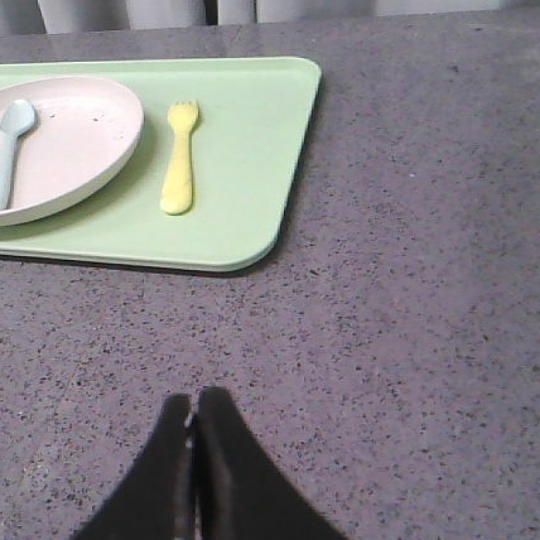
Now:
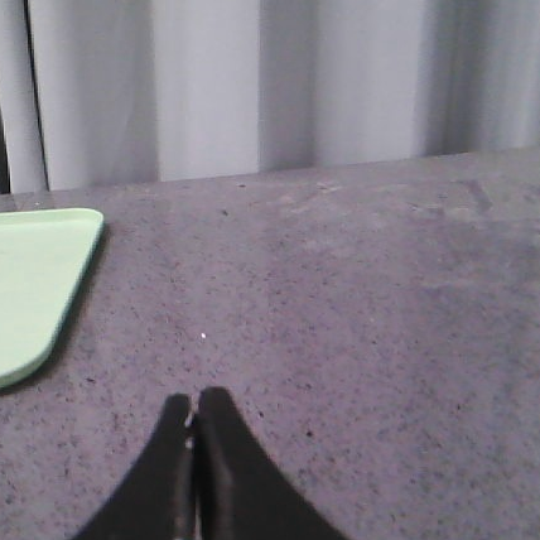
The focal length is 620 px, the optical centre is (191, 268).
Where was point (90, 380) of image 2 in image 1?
[313, 272]
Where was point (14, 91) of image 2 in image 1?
out of view
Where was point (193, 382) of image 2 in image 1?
[417, 290]
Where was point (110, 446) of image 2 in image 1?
[336, 347]
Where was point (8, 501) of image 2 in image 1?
[251, 385]
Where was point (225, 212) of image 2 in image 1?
[456, 69]
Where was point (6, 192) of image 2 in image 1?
[214, 22]
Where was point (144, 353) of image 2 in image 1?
[366, 250]
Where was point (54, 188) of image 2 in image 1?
[263, 20]
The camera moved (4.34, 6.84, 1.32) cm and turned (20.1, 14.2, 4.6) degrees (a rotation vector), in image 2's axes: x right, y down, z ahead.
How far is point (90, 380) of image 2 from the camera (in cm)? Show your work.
Match in image 1: (313, 272)
Lens distortion: small
Without the rotation = (313, 272) rotated by (-20.1, -14.2, -4.6) degrees = (168, 494)
Shift in y = 494 − 380 = 114 px
Pixels from centre = 494 − 268 = 226 px
Depth = (focal length × move down − pixels from centre × move ahead) ÷ shift = (620 × 6.84 − 226 × 1.32) ÷ 114 = (4240.8 − 298.32) ÷ 114 = 3942.48 ÷ 114 = 34.6 cm
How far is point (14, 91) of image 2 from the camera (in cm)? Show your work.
Match in image 1: out of view, so can't triangulate
Depth ≈ 63.4 cm
